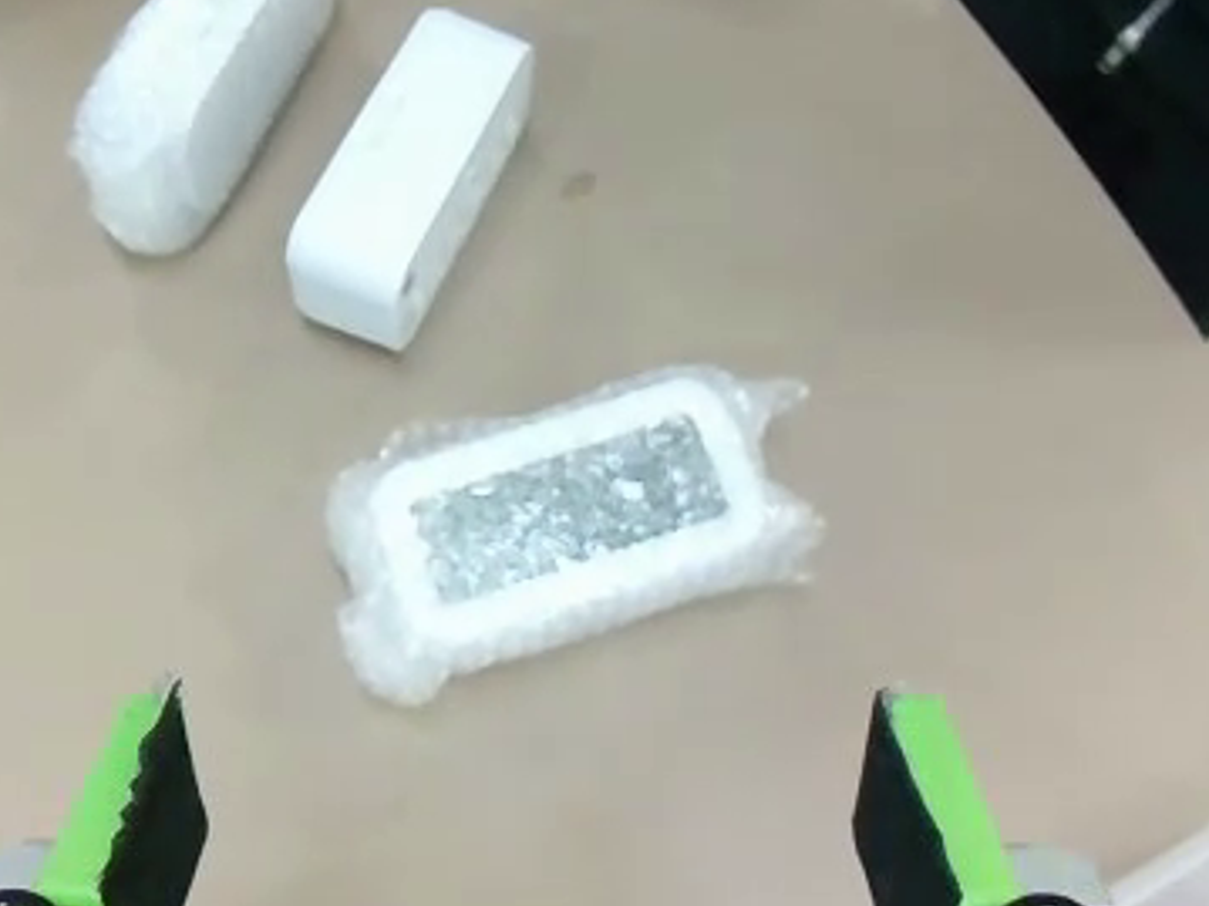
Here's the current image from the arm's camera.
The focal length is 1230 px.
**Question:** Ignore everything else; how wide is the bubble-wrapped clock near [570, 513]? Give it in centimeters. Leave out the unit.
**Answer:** 8.1

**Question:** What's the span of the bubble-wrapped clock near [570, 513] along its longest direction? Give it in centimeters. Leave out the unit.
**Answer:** 15.4

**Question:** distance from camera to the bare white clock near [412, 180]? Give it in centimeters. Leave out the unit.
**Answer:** 45.9

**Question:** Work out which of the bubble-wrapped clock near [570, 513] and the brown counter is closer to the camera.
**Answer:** bubble-wrapped clock

